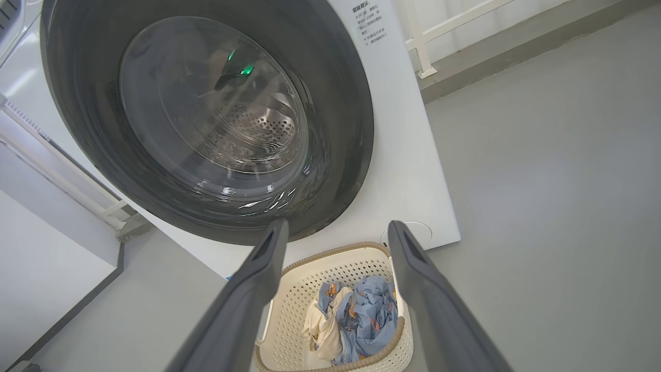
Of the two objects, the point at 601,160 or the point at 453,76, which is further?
the point at 453,76

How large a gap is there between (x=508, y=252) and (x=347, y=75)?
17.65 inches

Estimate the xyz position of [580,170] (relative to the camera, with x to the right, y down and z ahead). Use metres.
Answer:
(0.536, -0.030, 0.522)

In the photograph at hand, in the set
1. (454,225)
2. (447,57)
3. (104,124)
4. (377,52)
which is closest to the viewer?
(377,52)

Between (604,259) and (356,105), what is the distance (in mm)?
476

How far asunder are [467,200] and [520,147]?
0.710 ft

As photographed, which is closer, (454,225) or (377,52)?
(377,52)

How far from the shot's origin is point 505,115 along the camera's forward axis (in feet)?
2.53

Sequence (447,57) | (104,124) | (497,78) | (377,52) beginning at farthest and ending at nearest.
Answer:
1. (447,57)
2. (497,78)
3. (104,124)
4. (377,52)

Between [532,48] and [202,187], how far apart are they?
1213 millimetres

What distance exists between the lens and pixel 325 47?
0.28 metres

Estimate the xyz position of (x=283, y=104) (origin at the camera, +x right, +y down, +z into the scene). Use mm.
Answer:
(-73, -126, 403)

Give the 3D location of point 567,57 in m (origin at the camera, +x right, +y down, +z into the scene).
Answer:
(0.822, -0.441, 0.837)

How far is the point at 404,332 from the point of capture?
34.7 centimetres

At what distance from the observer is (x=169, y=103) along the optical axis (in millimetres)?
405

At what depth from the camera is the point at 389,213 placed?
0.48 m

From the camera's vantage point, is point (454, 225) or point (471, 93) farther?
point (471, 93)

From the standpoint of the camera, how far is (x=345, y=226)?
50.8 centimetres

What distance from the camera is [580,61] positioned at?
78.4 centimetres

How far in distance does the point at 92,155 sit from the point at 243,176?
0.788 ft

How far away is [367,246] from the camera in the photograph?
1.610ft

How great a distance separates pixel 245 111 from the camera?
1.383 ft

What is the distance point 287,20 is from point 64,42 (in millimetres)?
288
